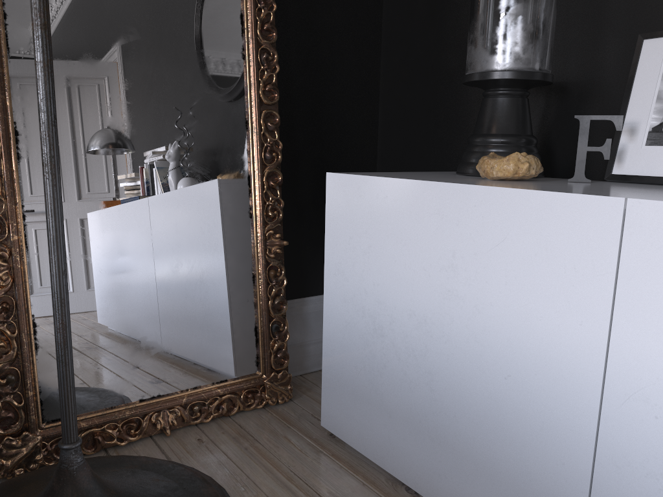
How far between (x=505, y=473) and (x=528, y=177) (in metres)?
0.74

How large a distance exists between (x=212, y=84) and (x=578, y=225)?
4.31 ft

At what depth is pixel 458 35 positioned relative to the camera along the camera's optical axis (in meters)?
2.12

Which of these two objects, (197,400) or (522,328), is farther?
(197,400)

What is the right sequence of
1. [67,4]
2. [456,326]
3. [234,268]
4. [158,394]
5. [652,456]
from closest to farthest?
[652,456]
[456,326]
[67,4]
[158,394]
[234,268]

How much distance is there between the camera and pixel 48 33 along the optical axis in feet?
3.73

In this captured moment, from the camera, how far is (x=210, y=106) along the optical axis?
6.34 feet

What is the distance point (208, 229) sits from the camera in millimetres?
1968

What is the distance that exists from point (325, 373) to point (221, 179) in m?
0.75

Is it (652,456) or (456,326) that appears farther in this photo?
(456,326)

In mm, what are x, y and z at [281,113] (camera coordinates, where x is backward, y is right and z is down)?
(-2234, -193, -570)

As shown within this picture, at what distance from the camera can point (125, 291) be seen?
5.98 feet

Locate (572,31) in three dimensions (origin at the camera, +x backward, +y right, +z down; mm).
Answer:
(-1762, 738, -702)

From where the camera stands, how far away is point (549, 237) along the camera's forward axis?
116 cm

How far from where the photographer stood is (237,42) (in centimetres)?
197

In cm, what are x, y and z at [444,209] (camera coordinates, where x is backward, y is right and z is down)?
(-138, 27, -12)

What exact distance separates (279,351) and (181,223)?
607 mm

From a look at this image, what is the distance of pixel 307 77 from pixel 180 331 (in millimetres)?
1102

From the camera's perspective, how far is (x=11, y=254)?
1.61 meters

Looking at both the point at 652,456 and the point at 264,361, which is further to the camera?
the point at 264,361

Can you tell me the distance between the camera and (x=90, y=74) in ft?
5.60

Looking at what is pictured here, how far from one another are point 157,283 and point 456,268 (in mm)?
1009

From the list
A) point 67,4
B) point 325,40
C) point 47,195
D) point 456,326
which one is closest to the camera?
point 47,195
